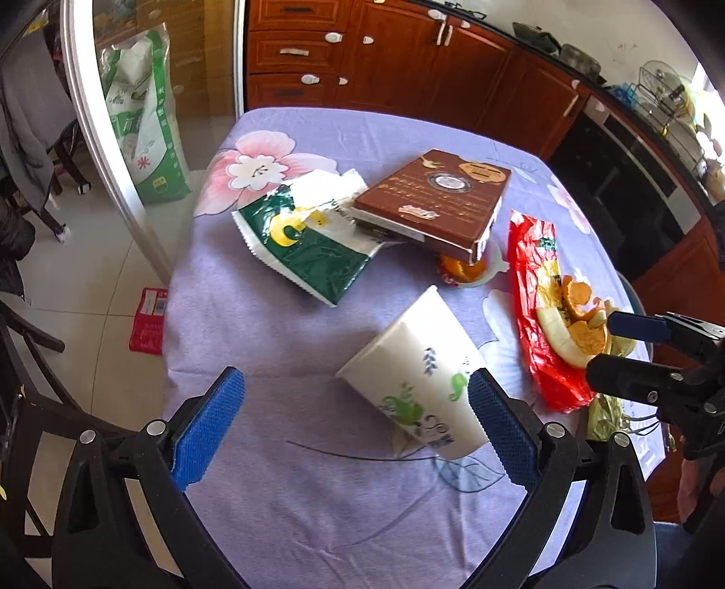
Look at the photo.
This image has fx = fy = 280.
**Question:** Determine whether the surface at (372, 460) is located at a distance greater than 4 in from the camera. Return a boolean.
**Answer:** true

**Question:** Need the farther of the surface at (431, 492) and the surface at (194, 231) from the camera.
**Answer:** Probably the surface at (194, 231).

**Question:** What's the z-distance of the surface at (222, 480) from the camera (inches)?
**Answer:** 4.9 in, roughly.

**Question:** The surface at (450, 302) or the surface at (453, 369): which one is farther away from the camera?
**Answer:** The surface at (450, 302) is deeper.

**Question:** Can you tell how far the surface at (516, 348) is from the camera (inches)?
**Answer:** I'd say 8.0 in.

